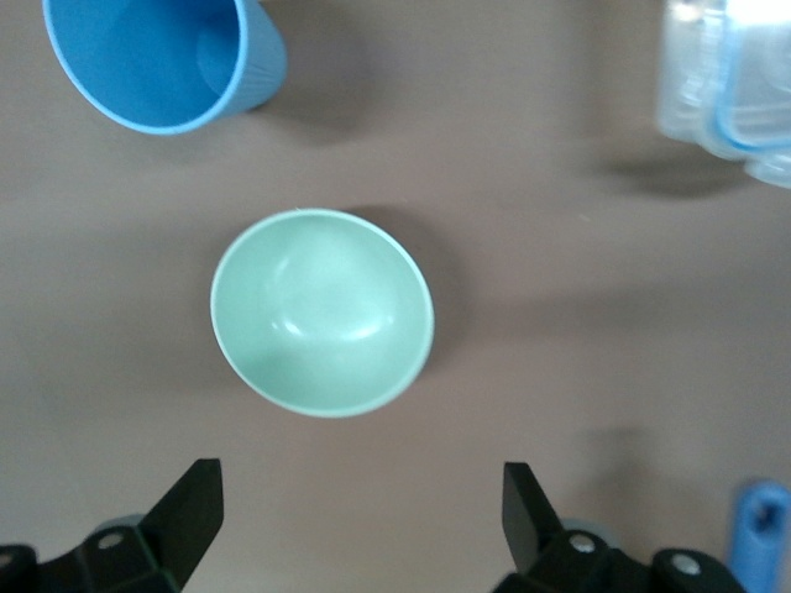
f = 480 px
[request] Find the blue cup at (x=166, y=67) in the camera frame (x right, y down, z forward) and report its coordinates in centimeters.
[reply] [-12.5, -12.5, 25.5]
